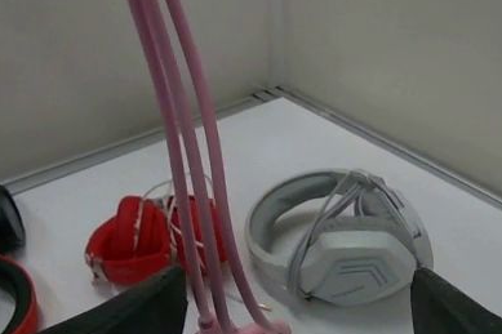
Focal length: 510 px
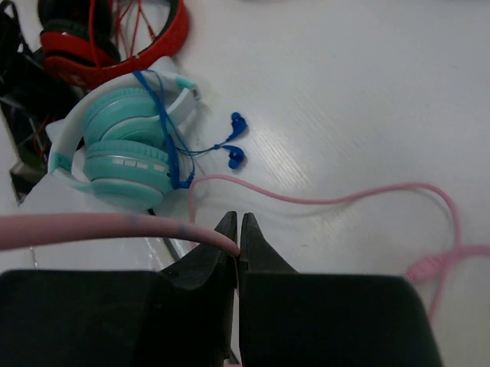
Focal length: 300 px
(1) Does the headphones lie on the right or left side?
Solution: left
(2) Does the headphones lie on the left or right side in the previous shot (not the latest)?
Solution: right
